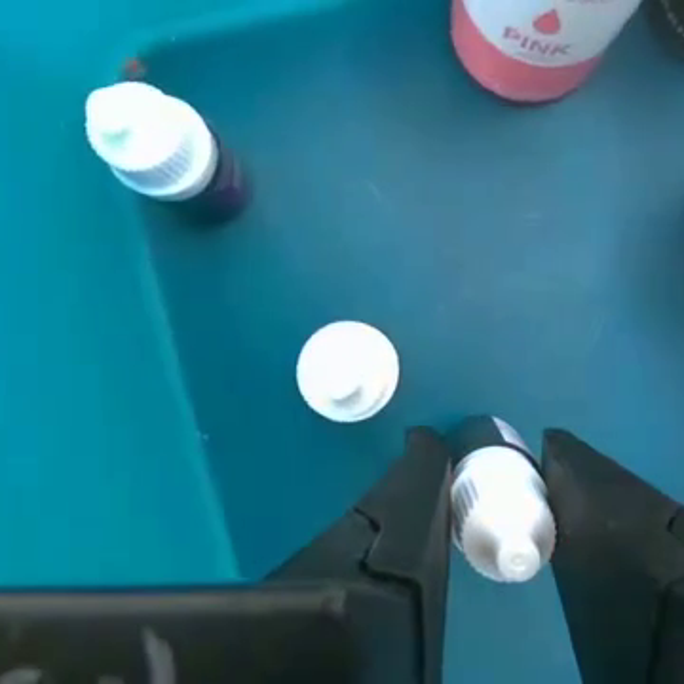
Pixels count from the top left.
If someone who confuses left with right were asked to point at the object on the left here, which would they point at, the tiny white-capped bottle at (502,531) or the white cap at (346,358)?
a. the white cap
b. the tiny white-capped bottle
b.
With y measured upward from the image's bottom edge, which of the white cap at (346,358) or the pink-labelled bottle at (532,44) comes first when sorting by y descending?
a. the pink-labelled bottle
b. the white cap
a.
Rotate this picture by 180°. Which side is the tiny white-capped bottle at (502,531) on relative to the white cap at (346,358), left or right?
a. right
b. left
b.
